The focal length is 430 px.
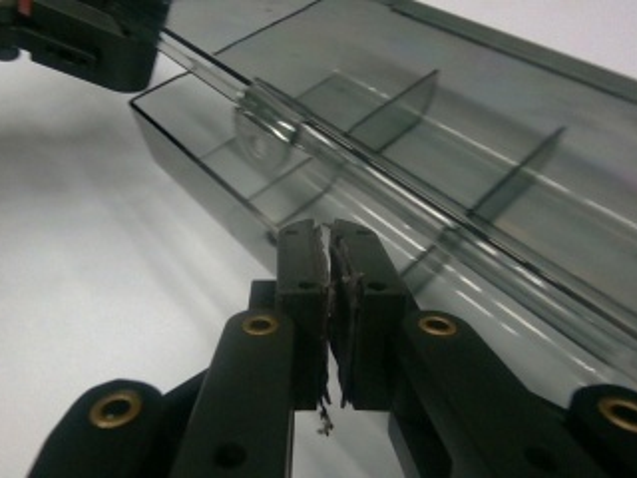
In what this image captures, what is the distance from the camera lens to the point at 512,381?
59mm

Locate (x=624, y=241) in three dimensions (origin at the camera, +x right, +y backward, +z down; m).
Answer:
(0.114, -0.172, 0.001)

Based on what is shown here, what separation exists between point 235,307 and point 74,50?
0.104 meters

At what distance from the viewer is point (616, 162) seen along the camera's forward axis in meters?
0.169

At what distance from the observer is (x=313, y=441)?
13.3 cm

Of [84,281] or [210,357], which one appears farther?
[84,281]

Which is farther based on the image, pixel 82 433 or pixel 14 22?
pixel 14 22

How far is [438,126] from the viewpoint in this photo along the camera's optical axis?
21.4 cm

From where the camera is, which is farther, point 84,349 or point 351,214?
point 351,214

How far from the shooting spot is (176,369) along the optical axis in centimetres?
14.7

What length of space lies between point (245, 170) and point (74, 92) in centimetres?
13.9

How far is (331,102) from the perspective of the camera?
230 millimetres

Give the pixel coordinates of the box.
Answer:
(474, 200)

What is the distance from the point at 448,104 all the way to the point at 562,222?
0.073 m

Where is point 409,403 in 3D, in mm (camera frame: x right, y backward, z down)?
(14, -71, 26)

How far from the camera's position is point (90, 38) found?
135 millimetres

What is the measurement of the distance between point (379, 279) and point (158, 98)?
0.137m

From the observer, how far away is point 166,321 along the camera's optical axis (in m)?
0.158
